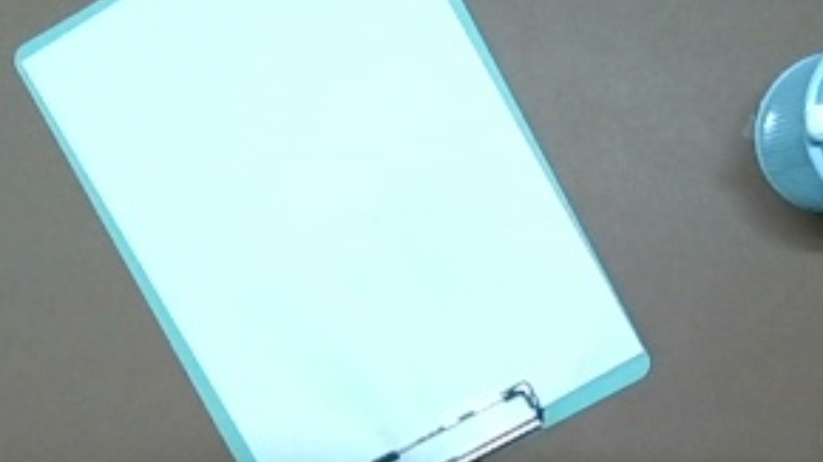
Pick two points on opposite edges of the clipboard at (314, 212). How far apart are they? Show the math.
Actual size ~ 21.9 cm
Endpoints: (149, 302), (514, 106)
Apparent size = sqrt((514 - 149)**2 + (302 - 106)**2) = 414 px
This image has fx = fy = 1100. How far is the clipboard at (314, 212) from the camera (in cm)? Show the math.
Depth = focal length * actual size / apparent size = 1100 * 21.9 / 414 = 58.2 cm
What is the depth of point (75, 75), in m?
0.578
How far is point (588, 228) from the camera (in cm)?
57.5
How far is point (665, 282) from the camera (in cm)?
57.7
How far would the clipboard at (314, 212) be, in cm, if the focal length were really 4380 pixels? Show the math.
Depth = focal length * actual size / apparent size = 4380 * 21.9 / 414 = 231.7 cm
